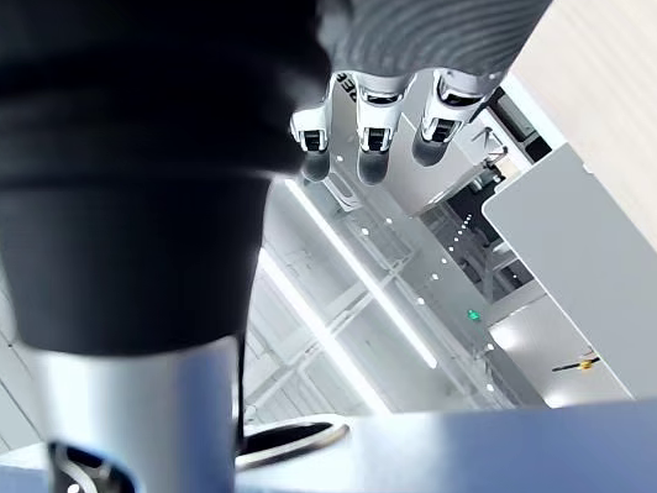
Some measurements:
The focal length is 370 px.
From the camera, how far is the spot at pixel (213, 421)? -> Approximately 6.6 centimeters.
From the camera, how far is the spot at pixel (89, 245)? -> Approximately 4.9 centimeters.
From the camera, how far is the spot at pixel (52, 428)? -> Approximately 6.3 centimeters.
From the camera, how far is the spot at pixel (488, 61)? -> Approximately 10.9 centimeters.
